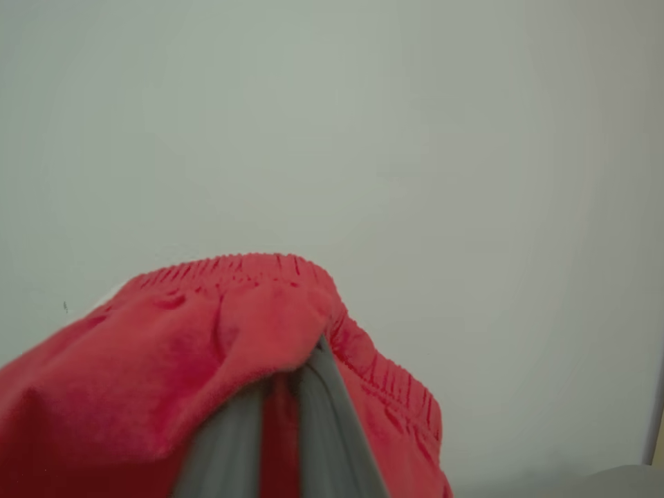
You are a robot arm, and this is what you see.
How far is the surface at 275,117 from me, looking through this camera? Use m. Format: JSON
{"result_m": 0.459}
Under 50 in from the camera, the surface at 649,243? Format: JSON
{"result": true}
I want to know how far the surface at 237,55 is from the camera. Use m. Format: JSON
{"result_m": 0.434}
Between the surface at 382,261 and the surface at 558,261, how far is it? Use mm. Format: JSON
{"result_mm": 397}
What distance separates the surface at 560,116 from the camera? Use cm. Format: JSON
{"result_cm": 67.2}
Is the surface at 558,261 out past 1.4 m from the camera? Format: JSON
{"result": false}
